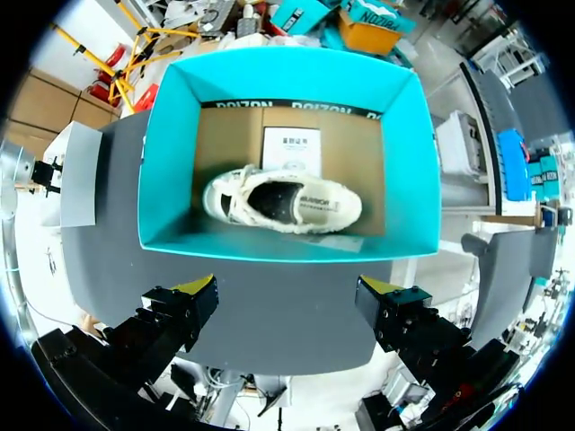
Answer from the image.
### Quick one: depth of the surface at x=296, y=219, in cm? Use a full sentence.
From the lens, the surface at x=296, y=219 is about 25.6 centimetres away.

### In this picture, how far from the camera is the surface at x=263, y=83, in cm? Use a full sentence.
The depth of the surface at x=263, y=83 is 27.0 centimetres.

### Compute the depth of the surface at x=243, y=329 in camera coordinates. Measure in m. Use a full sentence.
From where the picture was taken, the surface at x=243, y=329 is about 0.351 metres away.

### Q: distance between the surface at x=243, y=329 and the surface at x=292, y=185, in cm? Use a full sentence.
The estimated distance from the surface at x=292, y=185 to the surface at x=243, y=329 is 31.9 centimetres.

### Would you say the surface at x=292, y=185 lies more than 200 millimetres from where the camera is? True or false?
true

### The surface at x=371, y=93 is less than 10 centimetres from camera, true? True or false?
false

